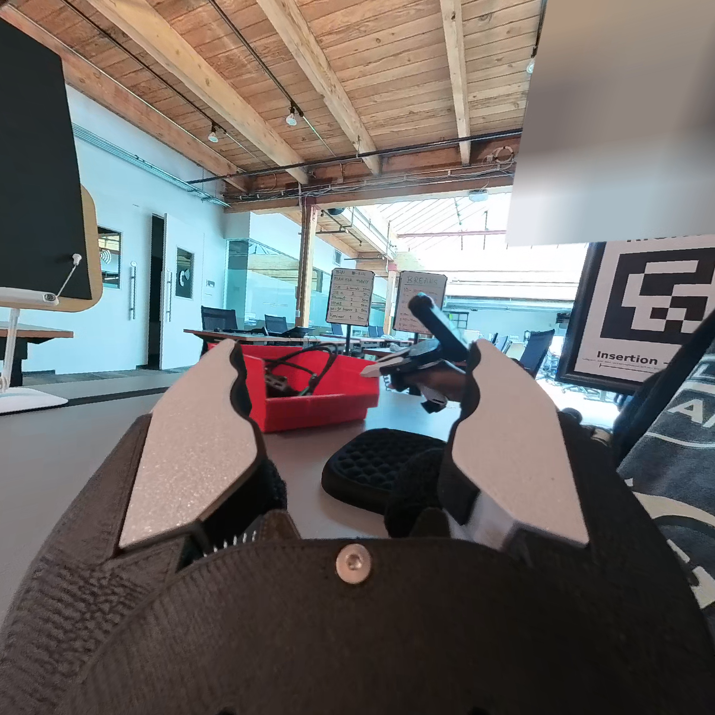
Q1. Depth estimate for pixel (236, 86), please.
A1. 337.1 centimetres

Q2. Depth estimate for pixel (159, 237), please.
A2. 467.7 centimetres

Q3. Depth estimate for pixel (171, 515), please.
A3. 6.0 centimetres

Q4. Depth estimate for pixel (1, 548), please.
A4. 18.2 centimetres

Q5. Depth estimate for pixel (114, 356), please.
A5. 431.7 centimetres

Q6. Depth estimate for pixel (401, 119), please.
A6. 362.9 centimetres

